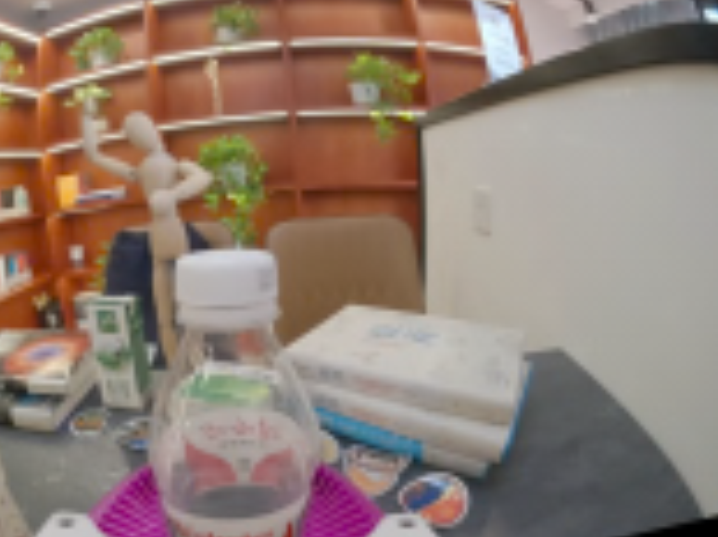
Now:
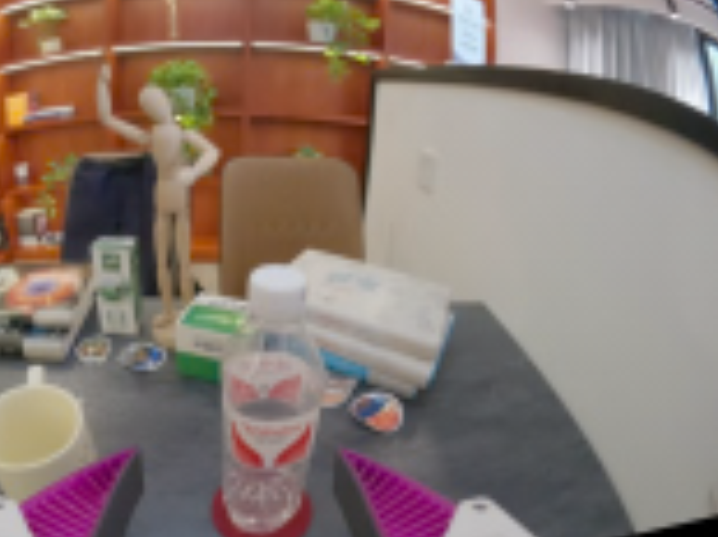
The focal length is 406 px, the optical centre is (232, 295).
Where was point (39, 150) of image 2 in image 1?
[93, 233]
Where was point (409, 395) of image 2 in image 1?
[478, 474]
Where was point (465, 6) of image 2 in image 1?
[491, 20]
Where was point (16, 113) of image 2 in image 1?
[67, 195]
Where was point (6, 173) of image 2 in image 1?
[61, 256]
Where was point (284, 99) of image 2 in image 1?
[336, 169]
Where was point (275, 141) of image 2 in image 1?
[330, 213]
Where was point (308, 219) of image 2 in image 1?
[361, 284]
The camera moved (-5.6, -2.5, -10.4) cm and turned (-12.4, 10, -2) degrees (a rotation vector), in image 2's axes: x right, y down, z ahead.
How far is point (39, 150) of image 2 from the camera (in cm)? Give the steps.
In image 1: (93, 233)
Lens distortion: too large to triangulate
Depth: about 233.3 cm
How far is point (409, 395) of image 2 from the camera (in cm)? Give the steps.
In image 1: (478, 474)
Lens distortion: too large to triangulate
Depth: about 43.7 cm
